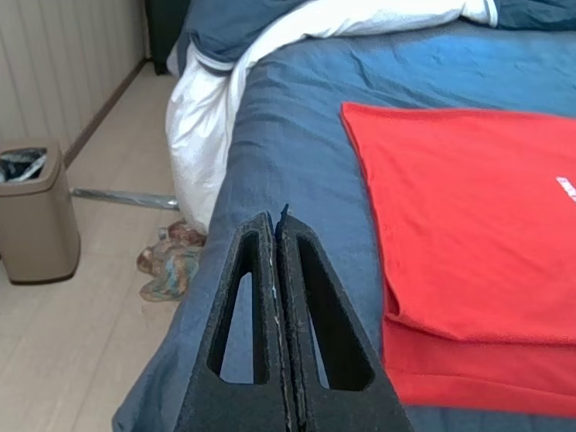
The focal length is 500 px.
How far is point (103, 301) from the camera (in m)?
1.31
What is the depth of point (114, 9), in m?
2.05
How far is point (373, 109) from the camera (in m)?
0.67
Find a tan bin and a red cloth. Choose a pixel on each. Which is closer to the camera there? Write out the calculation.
Tan bin: pixel (27, 205), depth ≈ 121.8 cm
Red cloth: pixel (553, 314), depth ≈ 39.6 cm
Compare the depths: 39.6 < 121.8
Closer: red cloth
